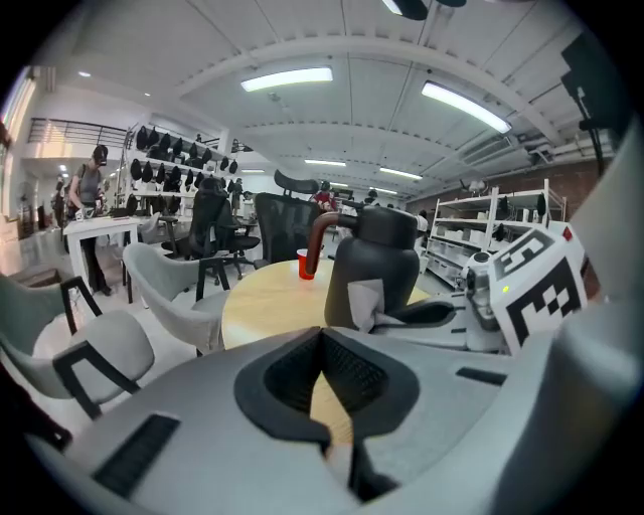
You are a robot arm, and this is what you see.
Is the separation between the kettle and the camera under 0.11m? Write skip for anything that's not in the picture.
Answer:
no
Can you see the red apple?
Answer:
no
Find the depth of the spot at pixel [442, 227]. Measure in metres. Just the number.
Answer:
3.28
